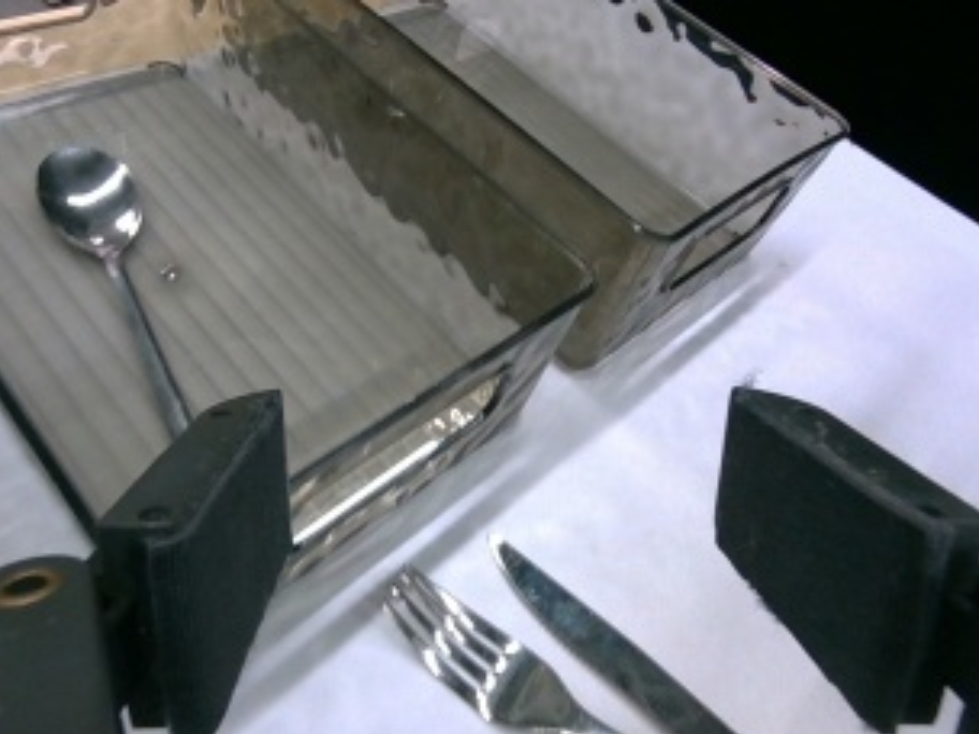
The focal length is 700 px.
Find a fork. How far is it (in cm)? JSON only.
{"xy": [478, 658], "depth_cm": 21.4}
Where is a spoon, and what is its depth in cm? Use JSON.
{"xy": [88, 197], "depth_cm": 26.6}
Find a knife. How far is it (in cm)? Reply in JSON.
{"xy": [581, 629], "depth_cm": 22.5}
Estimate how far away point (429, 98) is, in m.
0.27
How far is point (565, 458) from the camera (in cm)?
26.5
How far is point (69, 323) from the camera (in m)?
0.25
